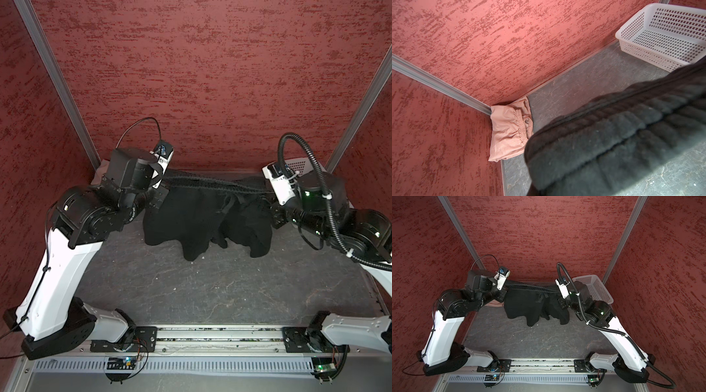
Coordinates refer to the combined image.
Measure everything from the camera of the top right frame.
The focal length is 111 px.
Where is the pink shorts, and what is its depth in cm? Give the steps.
Location: (507, 132)
Edges: (510, 157), (513, 102)
Size in the image = sqrt((513 - 510)**2 + (157 - 102)**2) = 55 px
Physical size ~ 30.0 cm
Depth = focal length * physical size / size in the image = 111 * 30.0 / 55 = 60.5 cm
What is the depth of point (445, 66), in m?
0.48
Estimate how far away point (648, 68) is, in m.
0.54
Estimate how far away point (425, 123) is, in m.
0.41
